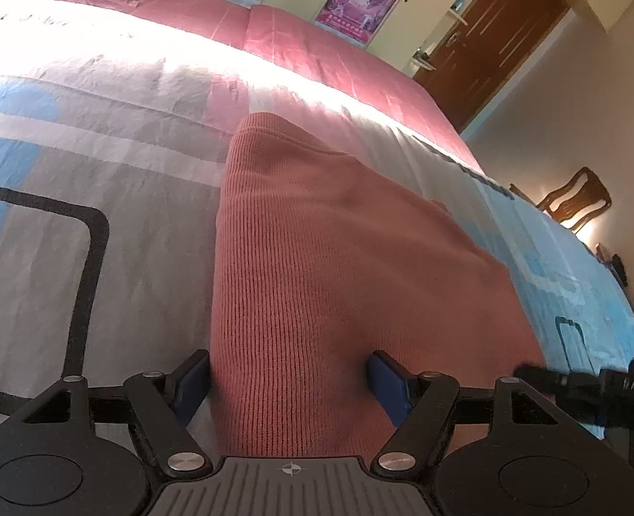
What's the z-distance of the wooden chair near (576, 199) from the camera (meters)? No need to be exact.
I'd estimate 2.2 m.
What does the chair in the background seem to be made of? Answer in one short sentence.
The chair seems to be made of wood.
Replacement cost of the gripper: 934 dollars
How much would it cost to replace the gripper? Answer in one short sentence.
Replacing the gripper would cost 934 dollars.
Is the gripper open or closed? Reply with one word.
Open
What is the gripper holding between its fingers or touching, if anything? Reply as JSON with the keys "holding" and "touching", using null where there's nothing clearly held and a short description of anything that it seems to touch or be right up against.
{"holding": null, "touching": "folded pink ribbed fabric"}
